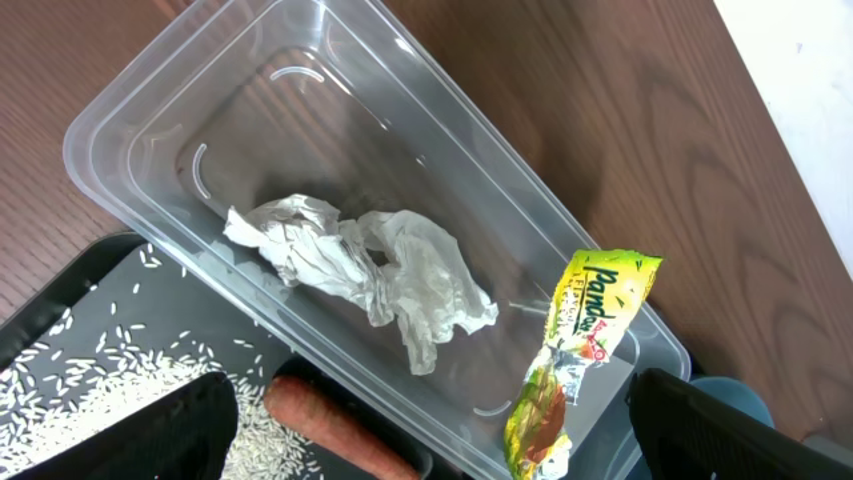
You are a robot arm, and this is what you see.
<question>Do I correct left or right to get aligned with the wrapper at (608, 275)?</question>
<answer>right</answer>
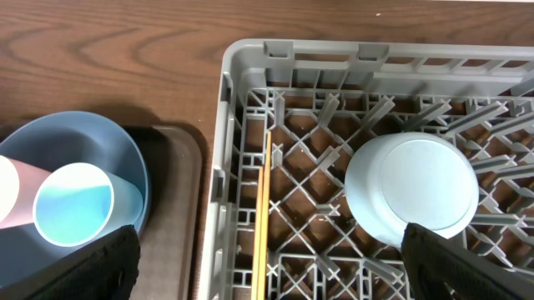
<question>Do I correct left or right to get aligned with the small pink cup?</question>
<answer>left</answer>
